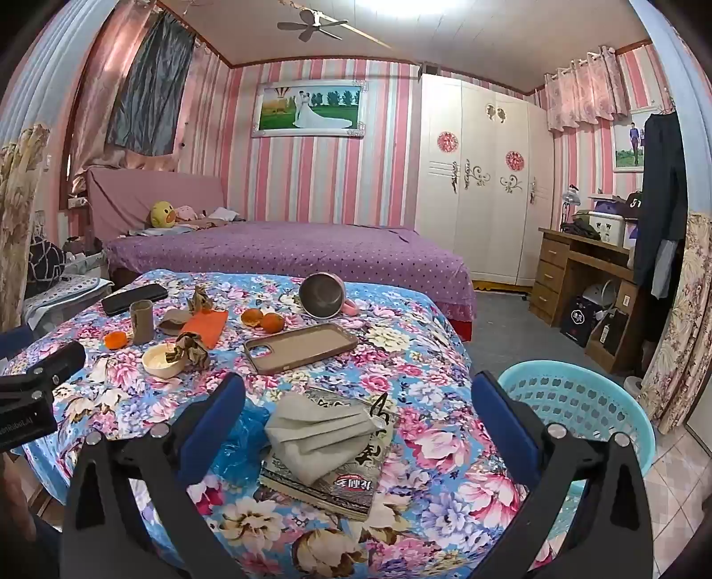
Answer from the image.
Where in the image can you see a snack wrapper? Answer: x=338, y=481
Give a pixel on the desk, and its distance along the optical axis in meters. Answer: x=579, y=267, 1.6 meters
